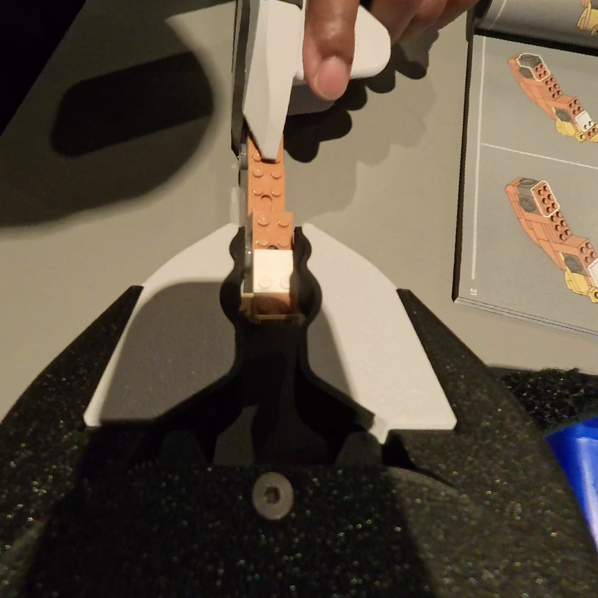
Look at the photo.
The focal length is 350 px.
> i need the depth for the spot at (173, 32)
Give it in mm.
The camera is 201 millimeters from the spot at (173, 32).
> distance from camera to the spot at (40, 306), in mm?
I'd estimate 152 millimeters.
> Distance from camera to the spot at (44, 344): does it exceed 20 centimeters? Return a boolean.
False
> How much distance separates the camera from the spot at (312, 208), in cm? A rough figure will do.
Around 18 centimeters.
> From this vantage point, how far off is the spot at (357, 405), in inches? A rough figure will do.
Somewhere near 3 inches.
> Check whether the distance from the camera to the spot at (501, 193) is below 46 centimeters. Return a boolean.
True
